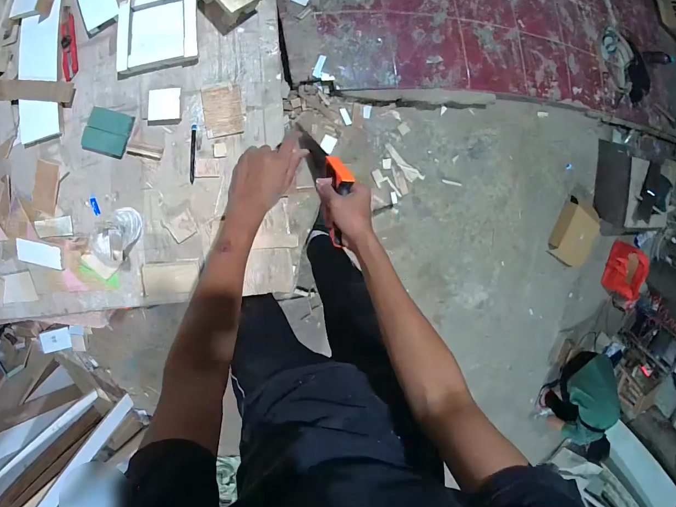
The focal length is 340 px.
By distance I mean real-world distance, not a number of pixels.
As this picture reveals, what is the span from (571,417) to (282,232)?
237.4 centimetres

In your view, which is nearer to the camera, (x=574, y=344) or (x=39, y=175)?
(x=39, y=175)

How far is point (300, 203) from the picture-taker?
1315 mm

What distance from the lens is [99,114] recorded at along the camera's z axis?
433mm

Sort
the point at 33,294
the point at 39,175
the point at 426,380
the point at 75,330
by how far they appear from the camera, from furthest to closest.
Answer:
the point at 75,330, the point at 33,294, the point at 39,175, the point at 426,380

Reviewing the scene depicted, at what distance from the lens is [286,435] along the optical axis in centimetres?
38.7

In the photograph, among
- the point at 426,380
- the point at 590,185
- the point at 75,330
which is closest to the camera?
the point at 426,380

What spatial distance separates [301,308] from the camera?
142.5 centimetres

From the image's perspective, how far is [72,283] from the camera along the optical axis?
531mm

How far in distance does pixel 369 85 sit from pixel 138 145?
83.8 cm

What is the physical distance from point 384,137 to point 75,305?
1.17 meters

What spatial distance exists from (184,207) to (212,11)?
351 millimetres

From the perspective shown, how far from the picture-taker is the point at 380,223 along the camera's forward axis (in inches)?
54.55

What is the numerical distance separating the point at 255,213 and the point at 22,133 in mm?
498

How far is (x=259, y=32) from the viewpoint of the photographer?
1.532 feet

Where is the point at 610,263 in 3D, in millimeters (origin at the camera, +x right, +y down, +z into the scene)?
(1825, 2, 1711)

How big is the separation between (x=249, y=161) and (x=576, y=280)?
6.765 ft

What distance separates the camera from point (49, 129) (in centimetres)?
40.4

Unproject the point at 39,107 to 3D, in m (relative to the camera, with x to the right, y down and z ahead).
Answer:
(-0.518, -0.288, 0.388)

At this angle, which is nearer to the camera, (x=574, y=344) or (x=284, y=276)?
(x=284, y=276)

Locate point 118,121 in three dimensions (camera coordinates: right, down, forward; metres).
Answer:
(-0.354, -0.233, 0.447)

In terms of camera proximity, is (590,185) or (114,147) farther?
(590,185)

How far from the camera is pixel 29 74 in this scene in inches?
13.73
